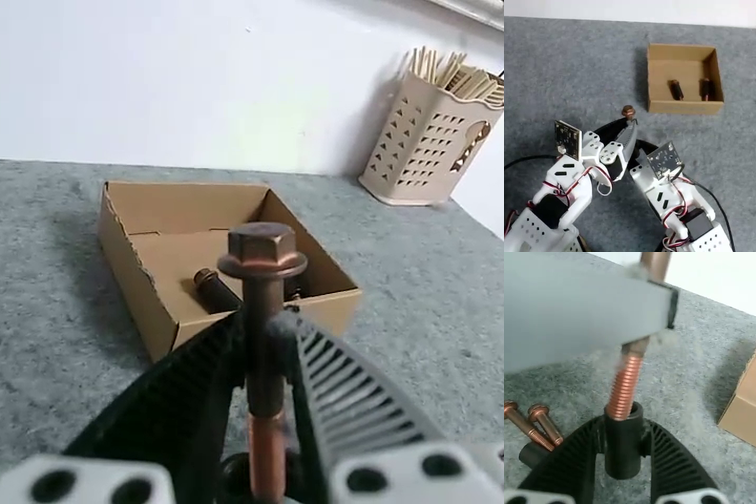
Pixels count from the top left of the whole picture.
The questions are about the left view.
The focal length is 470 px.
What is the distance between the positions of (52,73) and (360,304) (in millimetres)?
330

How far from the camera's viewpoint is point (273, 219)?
439mm

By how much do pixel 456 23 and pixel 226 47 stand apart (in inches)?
12.04

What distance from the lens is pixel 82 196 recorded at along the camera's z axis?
1.396ft

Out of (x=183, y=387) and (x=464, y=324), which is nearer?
(x=183, y=387)

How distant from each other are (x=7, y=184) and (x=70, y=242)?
9.0 centimetres

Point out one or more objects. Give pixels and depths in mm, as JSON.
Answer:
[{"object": "copper bolt", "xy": [262, 315], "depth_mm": 112}, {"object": "perforated beige holder", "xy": [431, 125], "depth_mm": 549}]

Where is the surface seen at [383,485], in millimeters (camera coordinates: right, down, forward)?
(21, 38, 75)

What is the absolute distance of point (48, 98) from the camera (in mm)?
421

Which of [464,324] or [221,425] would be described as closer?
[221,425]

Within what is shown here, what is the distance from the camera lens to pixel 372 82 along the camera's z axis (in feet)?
1.866

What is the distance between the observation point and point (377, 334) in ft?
1.272

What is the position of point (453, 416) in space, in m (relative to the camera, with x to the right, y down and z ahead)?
(0.146, 0.119, 0.336)

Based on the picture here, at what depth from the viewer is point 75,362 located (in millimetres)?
285

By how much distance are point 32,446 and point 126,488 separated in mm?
193

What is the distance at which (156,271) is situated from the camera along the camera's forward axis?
1.218 ft

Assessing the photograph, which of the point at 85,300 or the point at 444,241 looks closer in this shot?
the point at 85,300

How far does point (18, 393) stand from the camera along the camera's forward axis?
0.850 ft
